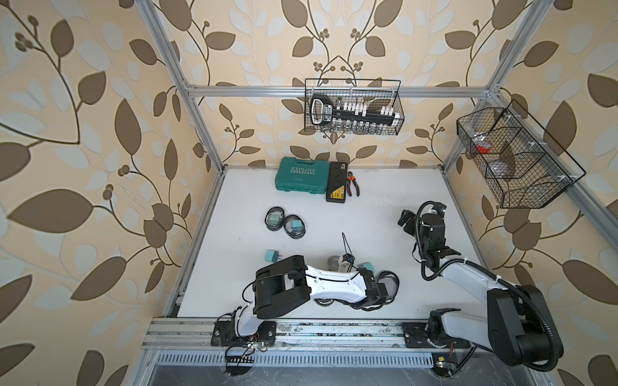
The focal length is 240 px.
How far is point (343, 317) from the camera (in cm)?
79.2
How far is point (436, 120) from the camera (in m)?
1.053
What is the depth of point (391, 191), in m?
1.130
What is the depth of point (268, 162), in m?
1.238
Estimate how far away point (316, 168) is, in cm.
117.9
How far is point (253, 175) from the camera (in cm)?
121.6
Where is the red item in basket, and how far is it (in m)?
(484, 147), 0.821 m
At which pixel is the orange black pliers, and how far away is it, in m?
(351, 179), 1.169 m
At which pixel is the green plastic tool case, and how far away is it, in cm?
(293, 174), 114.2 cm
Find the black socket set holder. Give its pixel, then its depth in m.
(323, 110), 0.856 m
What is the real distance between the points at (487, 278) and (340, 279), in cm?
31.4
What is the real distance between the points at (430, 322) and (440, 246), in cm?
22.0
